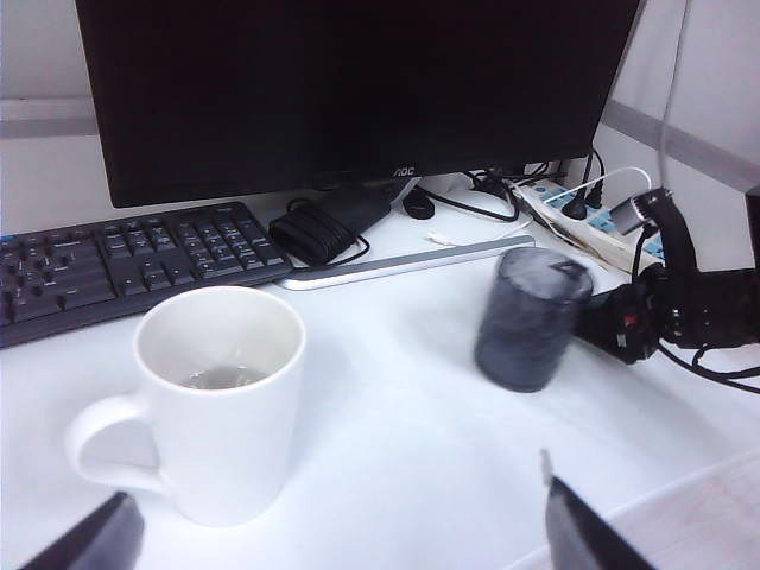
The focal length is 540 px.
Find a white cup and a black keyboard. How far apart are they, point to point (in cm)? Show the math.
White cup: pixel (222, 439), depth ≈ 26.6 cm
Black keyboard: pixel (77, 276), depth ≈ 44.6 cm
Difference across the image ≈ 19.4 cm
Depth difference = 44.6 − 26.6 = 18.0 cm
Distance = √(difference across the image² + depth difference²) = √(19.4² + 18.0²) = 26.5 cm
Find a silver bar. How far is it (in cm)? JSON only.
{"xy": [371, 270], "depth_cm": 54.7}
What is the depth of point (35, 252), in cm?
46.4
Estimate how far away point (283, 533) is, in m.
0.32
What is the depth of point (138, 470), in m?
0.29
